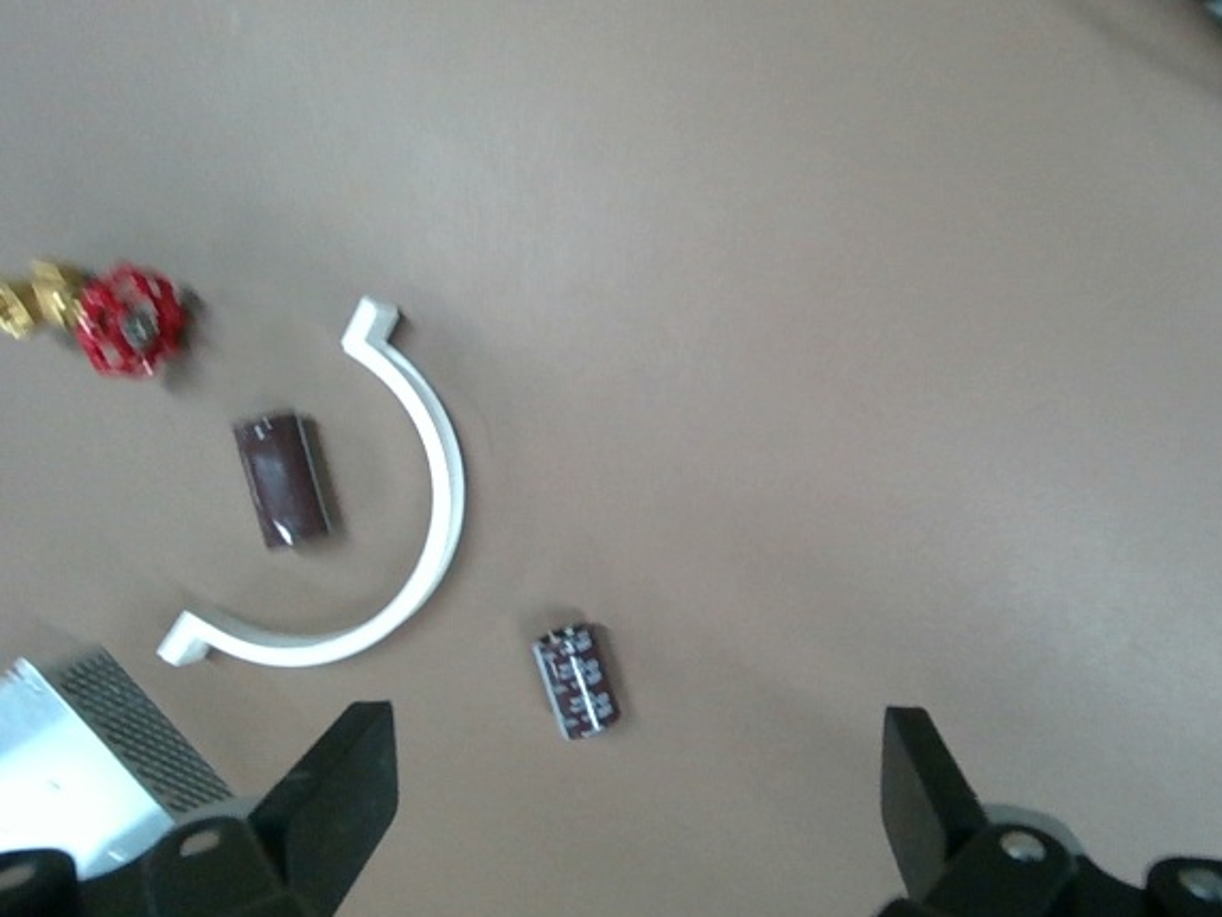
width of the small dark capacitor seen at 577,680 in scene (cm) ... 2.8
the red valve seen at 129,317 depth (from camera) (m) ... 0.367
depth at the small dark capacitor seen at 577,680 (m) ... 0.378
